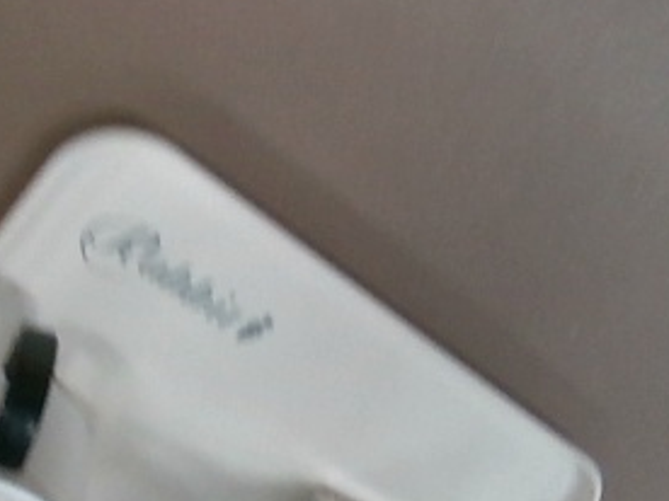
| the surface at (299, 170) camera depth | 37.1 cm |
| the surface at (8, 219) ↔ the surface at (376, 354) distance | 16.5 cm |
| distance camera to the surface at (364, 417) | 42.7 cm |
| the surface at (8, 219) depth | 35.6 cm |
